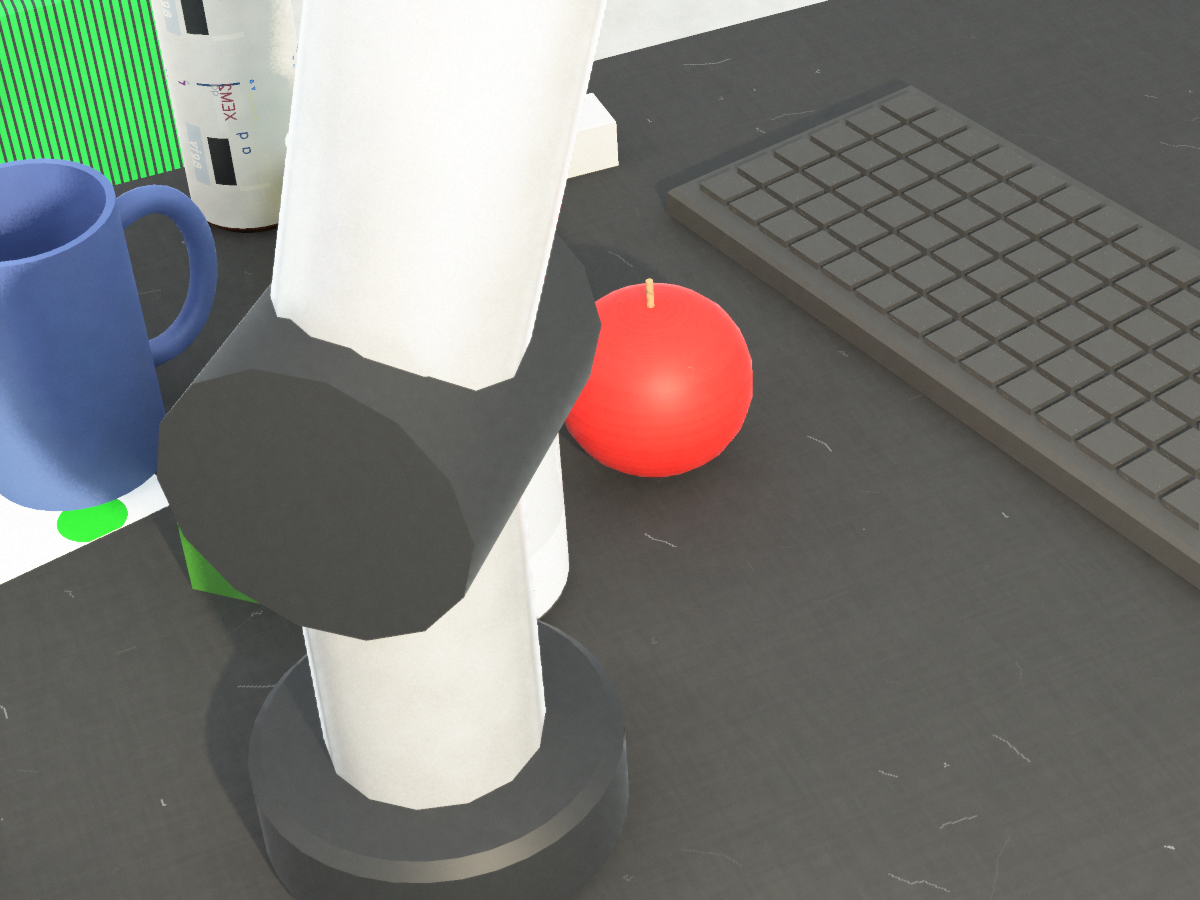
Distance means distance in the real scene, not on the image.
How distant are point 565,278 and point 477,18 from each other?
0.125 meters

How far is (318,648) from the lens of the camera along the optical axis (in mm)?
568

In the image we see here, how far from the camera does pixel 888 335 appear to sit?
78.1cm

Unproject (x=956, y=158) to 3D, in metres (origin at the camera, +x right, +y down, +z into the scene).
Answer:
(0.143, -0.117, 0.865)

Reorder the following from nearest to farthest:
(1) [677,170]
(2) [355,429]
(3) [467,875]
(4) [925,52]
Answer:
1. (2) [355,429]
2. (3) [467,875]
3. (1) [677,170]
4. (4) [925,52]

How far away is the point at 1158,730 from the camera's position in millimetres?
645

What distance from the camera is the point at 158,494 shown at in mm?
754

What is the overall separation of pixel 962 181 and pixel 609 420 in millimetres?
219

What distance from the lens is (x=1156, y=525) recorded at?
0.695 m

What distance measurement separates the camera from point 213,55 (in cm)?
82.5

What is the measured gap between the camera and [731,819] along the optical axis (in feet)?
2.056

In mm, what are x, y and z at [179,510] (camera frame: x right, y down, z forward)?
(-102, 15, 524)

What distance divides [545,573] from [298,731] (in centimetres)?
10.5

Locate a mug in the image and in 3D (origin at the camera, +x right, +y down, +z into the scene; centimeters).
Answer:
[84,333], at (-17.0, -3.8, 71.1)

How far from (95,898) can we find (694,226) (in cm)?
37.3

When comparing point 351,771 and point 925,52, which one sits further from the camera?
point 925,52

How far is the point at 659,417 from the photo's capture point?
27.88 inches
